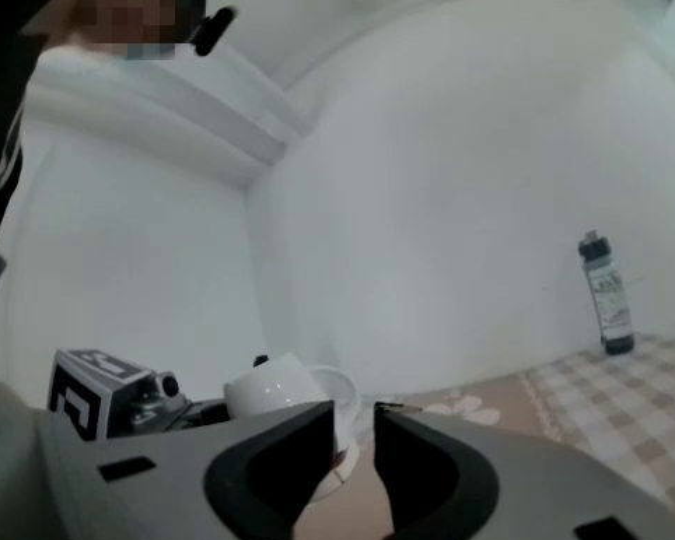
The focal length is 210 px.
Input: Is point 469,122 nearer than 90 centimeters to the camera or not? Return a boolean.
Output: True
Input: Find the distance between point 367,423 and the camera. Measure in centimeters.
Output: 40.7 centimeters.
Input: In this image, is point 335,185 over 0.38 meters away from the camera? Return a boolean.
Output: True
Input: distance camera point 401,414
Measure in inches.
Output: 3.0 inches.
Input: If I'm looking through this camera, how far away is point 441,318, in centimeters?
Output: 51.3 centimeters.
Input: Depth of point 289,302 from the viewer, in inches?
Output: 32.9 inches.
